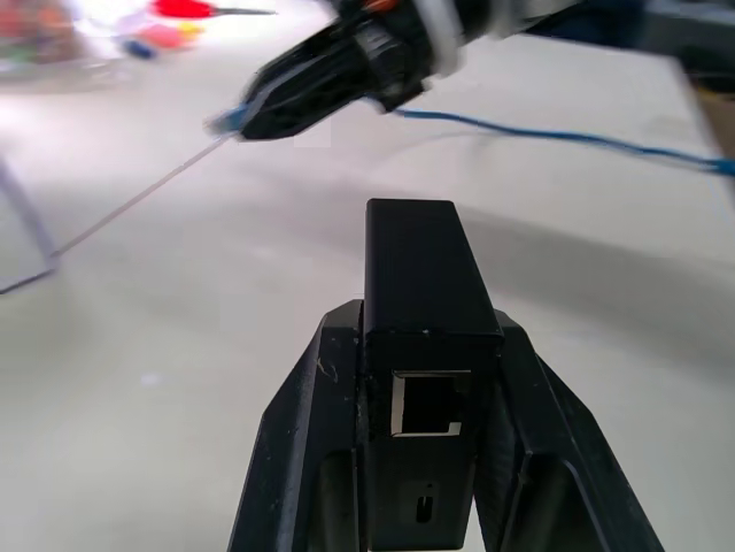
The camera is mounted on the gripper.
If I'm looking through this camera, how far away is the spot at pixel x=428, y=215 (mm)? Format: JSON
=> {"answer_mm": 94}
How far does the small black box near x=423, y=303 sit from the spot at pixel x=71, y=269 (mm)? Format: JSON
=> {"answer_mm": 229}
